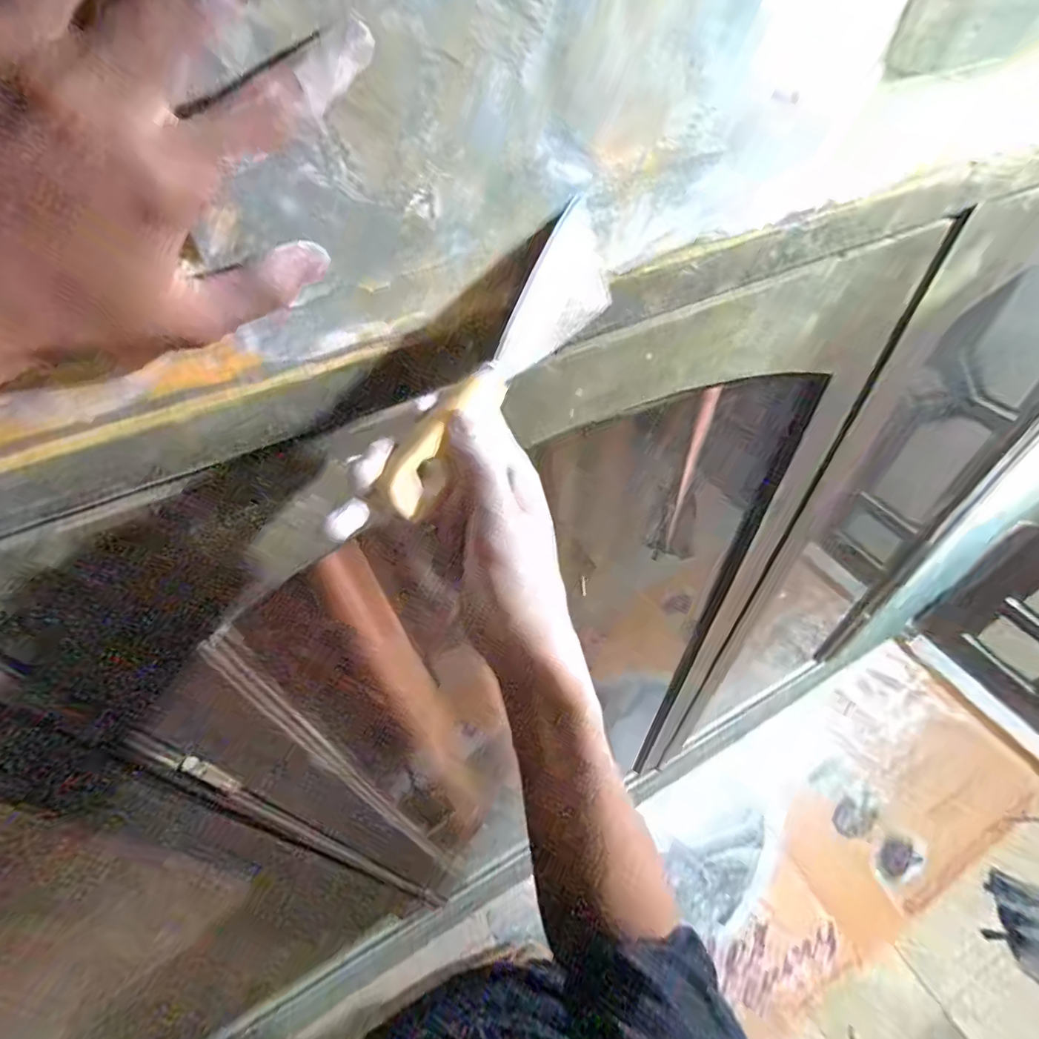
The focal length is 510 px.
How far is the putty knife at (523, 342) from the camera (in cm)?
24.1
